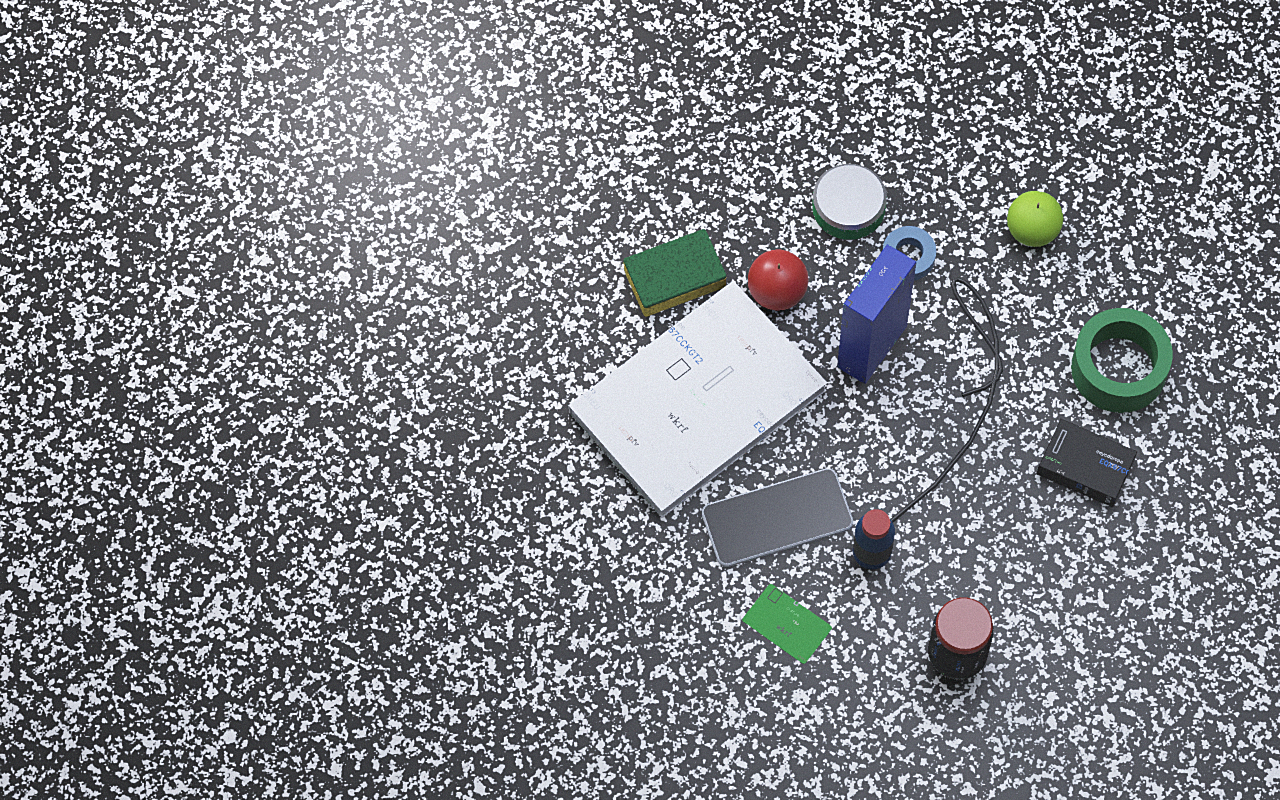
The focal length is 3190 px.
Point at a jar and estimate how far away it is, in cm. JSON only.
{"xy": [960, 638], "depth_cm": 339.9}
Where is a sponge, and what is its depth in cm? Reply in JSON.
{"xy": [674, 272], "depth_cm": 364.6}
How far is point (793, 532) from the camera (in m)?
3.55
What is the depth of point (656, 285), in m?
3.64
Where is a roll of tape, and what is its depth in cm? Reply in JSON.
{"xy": [1132, 331], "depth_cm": 361.4}
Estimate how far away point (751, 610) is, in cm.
351.9
